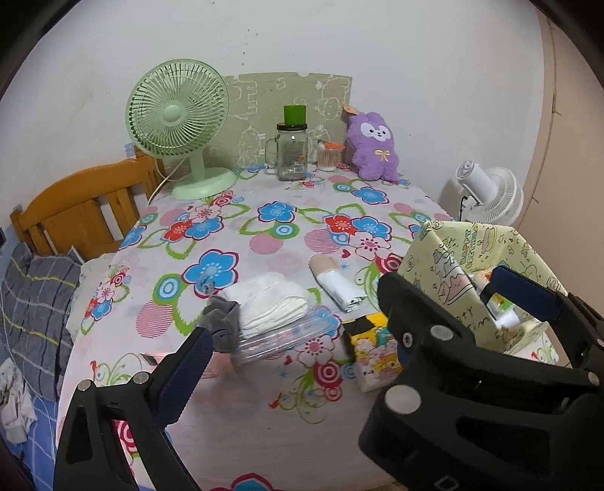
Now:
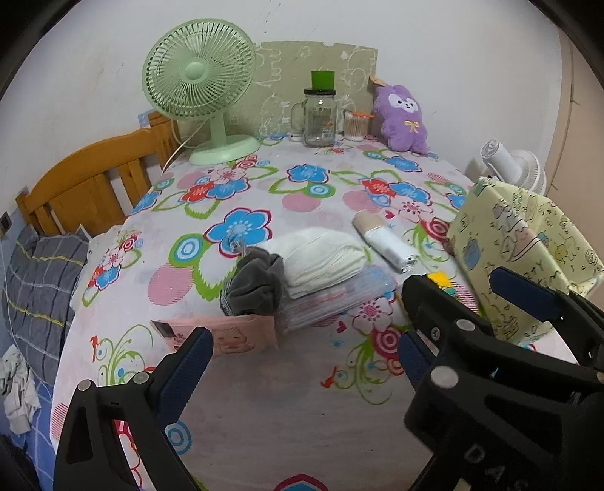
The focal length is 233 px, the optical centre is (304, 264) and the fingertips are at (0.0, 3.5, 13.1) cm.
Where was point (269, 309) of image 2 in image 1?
[226, 348]
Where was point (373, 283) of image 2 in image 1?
[317, 324]
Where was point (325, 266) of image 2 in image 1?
[272, 313]
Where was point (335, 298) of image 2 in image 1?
[282, 337]
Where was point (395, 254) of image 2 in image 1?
[340, 296]
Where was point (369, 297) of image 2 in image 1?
[313, 335]
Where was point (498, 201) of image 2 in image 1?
[437, 247]
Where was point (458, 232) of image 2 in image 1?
[406, 272]
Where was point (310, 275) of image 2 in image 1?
[259, 320]
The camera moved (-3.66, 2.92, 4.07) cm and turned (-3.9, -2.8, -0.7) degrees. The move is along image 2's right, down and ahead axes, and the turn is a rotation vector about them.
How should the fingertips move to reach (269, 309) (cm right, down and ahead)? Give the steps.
In image 1: (226, 348)
Lens distortion: too large to triangulate
Depth by eye ≈ 14.9 cm
Right of the camera = (x − centre x) × depth ÷ focal length = (269 − 304) × 14.9 ÷ 233 = -2.2 cm
Down from the camera = (y − centre y) × depth ÷ focal length = (309 − 264) × 14.9 ÷ 233 = 2.9 cm
Offset = (right, down, depth) − fingertips = (-2.2, 2.9, 14.9) − (0.0, 3.5, 13.1) = (-2.2, -0.6, 1.8) cm
Between the fingers? no
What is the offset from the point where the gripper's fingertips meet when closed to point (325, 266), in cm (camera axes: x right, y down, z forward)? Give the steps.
In image 1: (272, 313)
Lens distortion: small
Corrected for the turn = (272, 313) rotated by (3.9, 2.8, 0.7) degrees = (283, 296)
Disparity in x = 283 − 325 = -42 px
Pixels from centre = 283 − 304 = -21 px
Depth = (focal length × move right − pixels from centre × move ahead) ÷ disparity = (233 × (-3.66) − (-21) × 4.07) ÷ (-42) = (-852.78 − (-85.47)) ÷ (-42) = -767.31 ÷ (-42) = 18.3 cm
Right of the camera = (x − centre x) × depth ÷ focal length = (325 − 304) × 18.3 ÷ 233 = 1.6 cm
Down from the camera = (y − centre y) × depth ÷ focal length = (266 − 264) × 18.3 ÷ 233 = 0.2 cm
Offset = (right, down, depth) − fingertips = (1.6, 0.2, 18.3) − (0.0, 3.5, 13.1) = (1.6, -3.3, 5.2) cm
Between the fingers? no
